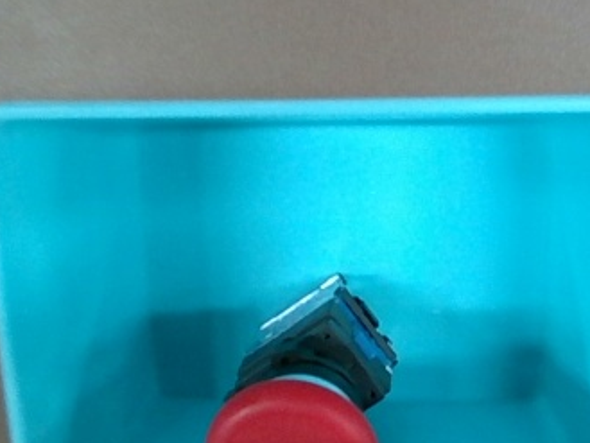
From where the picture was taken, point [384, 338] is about 21.8 centimeters away.
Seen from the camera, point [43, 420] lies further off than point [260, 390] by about 2.4 centimeters.
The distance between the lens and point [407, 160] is 20.9 centimeters.
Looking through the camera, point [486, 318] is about 21.5 centimeters away.
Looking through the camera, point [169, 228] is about 22.3 centimeters away.
